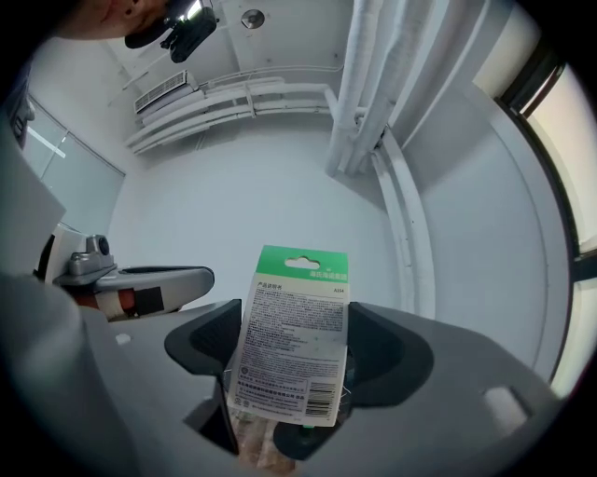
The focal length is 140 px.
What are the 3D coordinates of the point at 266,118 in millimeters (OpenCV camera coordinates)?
(-420, -1543, 1512)

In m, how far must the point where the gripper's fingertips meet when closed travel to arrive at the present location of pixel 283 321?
0.031

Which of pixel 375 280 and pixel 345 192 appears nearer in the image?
pixel 375 280

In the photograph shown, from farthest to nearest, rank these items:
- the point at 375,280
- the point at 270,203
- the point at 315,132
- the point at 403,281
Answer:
1. the point at 315,132
2. the point at 270,203
3. the point at 375,280
4. the point at 403,281

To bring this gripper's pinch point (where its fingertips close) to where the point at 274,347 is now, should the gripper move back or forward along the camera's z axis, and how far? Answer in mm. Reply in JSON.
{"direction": "back", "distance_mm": 36}

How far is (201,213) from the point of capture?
1159mm

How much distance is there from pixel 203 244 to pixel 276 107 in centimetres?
151.0

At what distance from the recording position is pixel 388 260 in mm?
1041

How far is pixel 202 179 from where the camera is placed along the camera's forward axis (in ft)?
4.145

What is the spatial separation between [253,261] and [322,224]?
2.027 feet

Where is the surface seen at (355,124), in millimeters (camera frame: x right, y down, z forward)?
(505, -984, 996)

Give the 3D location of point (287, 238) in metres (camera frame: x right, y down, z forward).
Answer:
(-0.082, 0.015, 1.092)

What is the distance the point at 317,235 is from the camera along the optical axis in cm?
109.8

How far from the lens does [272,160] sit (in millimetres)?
1300

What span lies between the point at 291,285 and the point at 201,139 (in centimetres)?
231.1

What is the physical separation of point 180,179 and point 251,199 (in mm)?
1010

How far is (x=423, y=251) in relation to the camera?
0.561 meters

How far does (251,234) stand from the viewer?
110.3 cm

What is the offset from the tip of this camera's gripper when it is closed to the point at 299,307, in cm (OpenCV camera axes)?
(0.8, -1.0, -2.8)

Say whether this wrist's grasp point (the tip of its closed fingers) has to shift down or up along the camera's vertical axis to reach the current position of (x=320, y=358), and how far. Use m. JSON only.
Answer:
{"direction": "down", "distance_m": 0.019}

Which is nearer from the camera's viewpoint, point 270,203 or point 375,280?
point 375,280

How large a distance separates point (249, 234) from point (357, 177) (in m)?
1.126

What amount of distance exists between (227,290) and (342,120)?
143.0 centimetres

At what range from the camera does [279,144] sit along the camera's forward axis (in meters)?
1.362

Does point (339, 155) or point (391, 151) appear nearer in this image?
point (391, 151)

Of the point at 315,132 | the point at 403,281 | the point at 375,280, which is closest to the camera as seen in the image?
the point at 403,281

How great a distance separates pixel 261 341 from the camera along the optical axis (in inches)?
2.84
